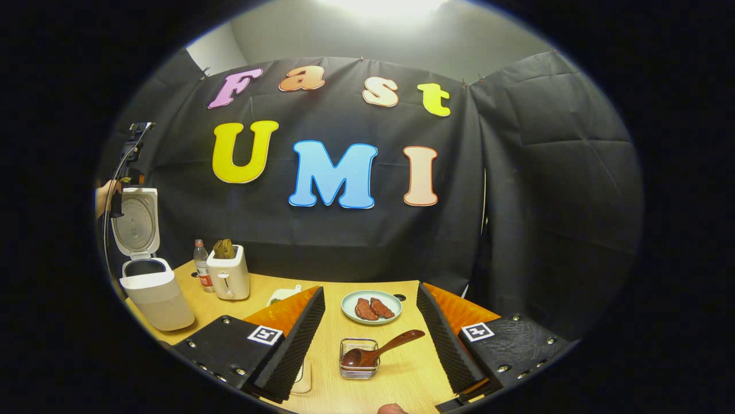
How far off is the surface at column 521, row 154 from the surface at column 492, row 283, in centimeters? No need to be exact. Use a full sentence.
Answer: The surface at column 492, row 283 and the surface at column 521, row 154 sit about 71 cm from each other.
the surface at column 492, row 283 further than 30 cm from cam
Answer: Yes
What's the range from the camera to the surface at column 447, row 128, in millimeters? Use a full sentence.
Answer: The distance from the camera to the surface at column 447, row 128 is 850 mm.
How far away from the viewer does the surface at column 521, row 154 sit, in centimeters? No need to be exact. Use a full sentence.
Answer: From where the picture was taken, the surface at column 521, row 154 is about 63 cm away.
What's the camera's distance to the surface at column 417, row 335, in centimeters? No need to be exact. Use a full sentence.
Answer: The surface at column 417, row 335 is at a depth of 22 cm.
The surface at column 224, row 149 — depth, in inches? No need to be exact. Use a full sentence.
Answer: Relative to the camera, the surface at column 224, row 149 sits at a depth of 24 in.
